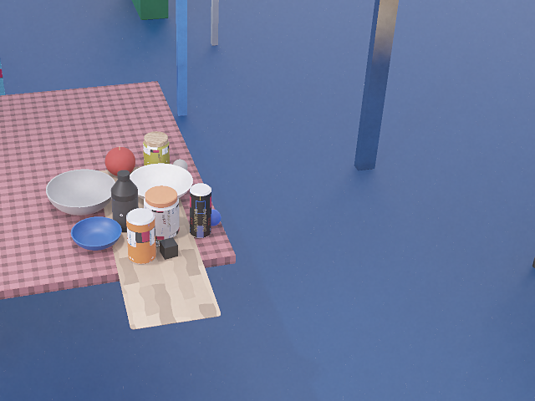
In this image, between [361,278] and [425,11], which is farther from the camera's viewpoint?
[425,11]

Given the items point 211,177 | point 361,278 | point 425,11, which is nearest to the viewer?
point 361,278

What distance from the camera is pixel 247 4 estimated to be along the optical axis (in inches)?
200.15

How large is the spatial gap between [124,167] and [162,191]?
255mm

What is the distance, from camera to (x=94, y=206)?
2.14m

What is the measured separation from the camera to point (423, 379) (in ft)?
8.65

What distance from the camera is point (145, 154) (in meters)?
2.34

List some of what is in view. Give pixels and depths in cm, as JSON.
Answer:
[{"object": "block", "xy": [168, 248], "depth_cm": 204.3}, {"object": "bowl", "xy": [161, 177], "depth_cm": 233.1}]

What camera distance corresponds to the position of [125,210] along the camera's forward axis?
210.1cm

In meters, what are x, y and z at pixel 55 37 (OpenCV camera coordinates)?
(-1.125, -0.868, 4.569)

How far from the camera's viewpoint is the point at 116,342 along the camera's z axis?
270.5 centimetres

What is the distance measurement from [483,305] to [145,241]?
4.637 ft

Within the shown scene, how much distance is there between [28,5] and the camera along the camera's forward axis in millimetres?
4906

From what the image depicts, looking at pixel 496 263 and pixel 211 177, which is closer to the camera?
pixel 496 263

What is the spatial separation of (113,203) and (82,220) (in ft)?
0.29

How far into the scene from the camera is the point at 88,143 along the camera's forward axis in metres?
2.48

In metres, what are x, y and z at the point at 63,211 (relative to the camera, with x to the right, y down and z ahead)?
(-0.509, 0.028, 2.153)

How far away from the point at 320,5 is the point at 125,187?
10.902 feet
